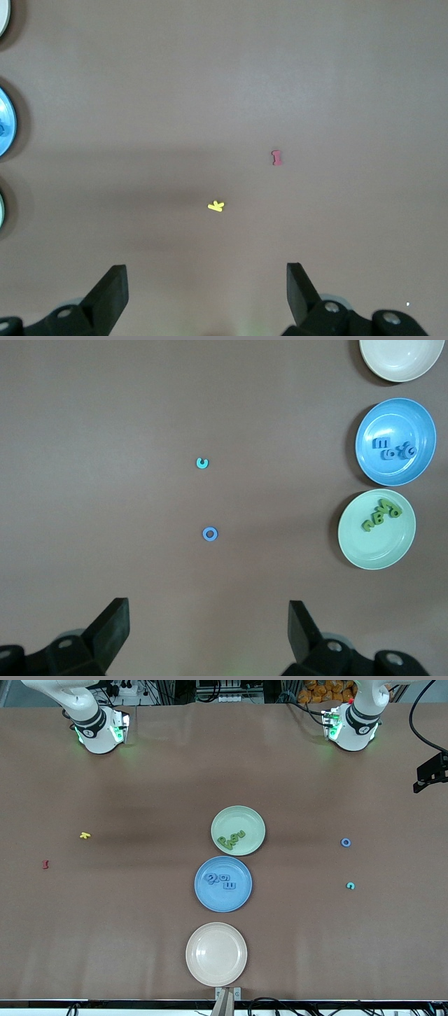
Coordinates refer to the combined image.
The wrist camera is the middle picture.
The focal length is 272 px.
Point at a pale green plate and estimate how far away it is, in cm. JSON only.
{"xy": [371, 550], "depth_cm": 67.4}
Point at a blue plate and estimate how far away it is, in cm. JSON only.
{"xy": [392, 417], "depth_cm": 62.7}
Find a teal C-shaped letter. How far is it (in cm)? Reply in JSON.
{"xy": [203, 463], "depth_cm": 60.6}
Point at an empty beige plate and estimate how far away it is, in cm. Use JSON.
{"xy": [395, 358], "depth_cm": 61.0}
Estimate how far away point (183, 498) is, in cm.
61.4
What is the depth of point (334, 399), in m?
0.615
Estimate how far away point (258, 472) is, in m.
0.622
